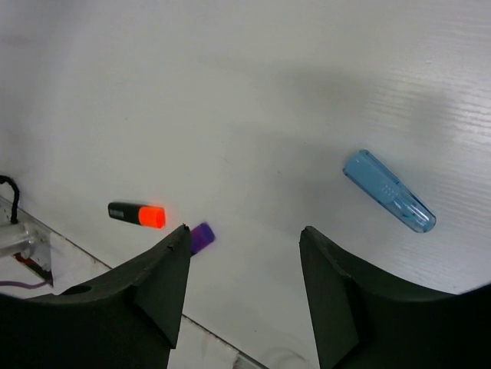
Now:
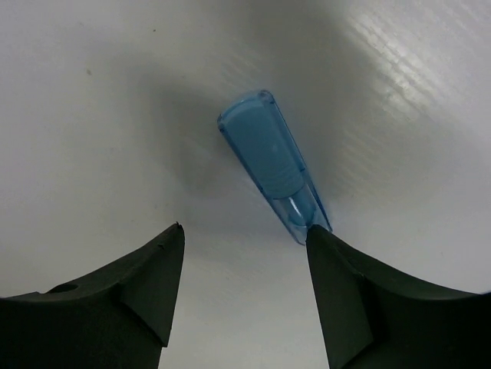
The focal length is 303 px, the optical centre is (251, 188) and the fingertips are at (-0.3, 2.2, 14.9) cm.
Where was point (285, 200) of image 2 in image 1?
[393, 203]
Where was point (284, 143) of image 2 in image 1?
[381, 172]
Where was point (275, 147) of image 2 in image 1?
[376, 175]
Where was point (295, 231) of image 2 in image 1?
[408, 223]
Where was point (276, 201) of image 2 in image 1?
[388, 205]
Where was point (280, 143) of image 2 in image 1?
[378, 172]
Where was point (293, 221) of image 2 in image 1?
[404, 215]
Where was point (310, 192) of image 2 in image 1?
[408, 195]
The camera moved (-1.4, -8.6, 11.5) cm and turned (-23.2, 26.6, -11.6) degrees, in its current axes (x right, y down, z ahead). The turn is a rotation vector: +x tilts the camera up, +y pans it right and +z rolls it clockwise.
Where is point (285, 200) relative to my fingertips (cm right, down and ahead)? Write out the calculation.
Same point in image 1: (393, 203)
Lens distortion: small
With the camera's turn undone = (393, 203) rotated by (23.2, -26.6, 11.6) degrees = (252, 93)
Shift in y = 93 - 200 = -107 px
Pixels from centre = 93 - 188 = -95 px
Depth = (focal length * move down - pixels from centre * move ahead) / shift = (303 * (-8.6) - (-95) * 11.5) / (-107) = (-2605.8 - (-1092.5)) / (-107) = -1513.3 / (-107) = 14.1 cm
Right of the camera = (x - centre x) * depth / focal length = (285 - 251) * 14.1 / 303 = 1.6 cm
Down from the camera = (y - centre y) * depth / focal length = (200 - 188) * 14.1 / 303 = 0.6 cm
Offset = (right, down, depth) - fingertips = (1.6, 0.6, 14.1) - (-0.3, 2.2, 14.9) = (1.9, -1.6, -0.8) cm
Between the fingers? maybe
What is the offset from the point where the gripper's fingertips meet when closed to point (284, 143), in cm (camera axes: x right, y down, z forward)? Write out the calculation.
Same point in image 1: (381, 172)
Lens distortion: small
With the camera's turn undone = (381, 172) rotated by (23.2, -26.6, 11.6) degrees = (250, 59)
Shift in y = 59 - 143 = -84 px
Pixels from centre = 59 - 188 = -129 px
Depth = (focal length * move down - pixels from centre * move ahead) / shift = (303 * (-8.6) - (-129) * 11.5) / (-84) = (-2605.8 - (-1483.5)) / (-84) = -1122.3 / (-84) = 13.4 cm
Right of the camera = (x - centre x) * depth / focal length = (284 - 251) * 13.4 / 303 = 1.5 cm
Down from the camera = (y - centre y) * depth / focal length = (143 - 188) * 13.4 / 303 = -2.0 cm
Offset = (right, down, depth) - fingertips = (1.5, -2.0, 13.4) - (-0.3, 2.2, 14.9) = (1.8, -4.2, -1.5) cm
Between the fingers? no
